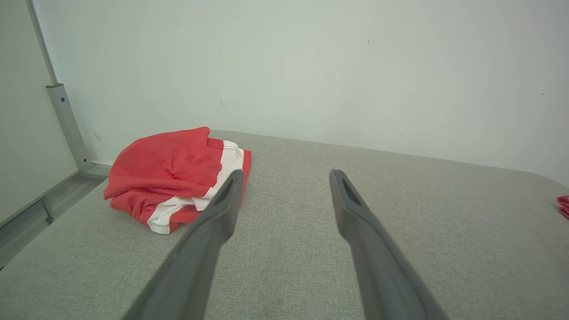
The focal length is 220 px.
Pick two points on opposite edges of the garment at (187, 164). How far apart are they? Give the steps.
Physical size ≈ 17.2 cm
Edges: (121, 210), (223, 140)
Size in pixels = √((223 − 121)² + (210 − 140)²) = 124 px
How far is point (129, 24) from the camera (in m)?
0.561
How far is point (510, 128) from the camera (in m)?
0.623
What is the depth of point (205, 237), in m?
0.070
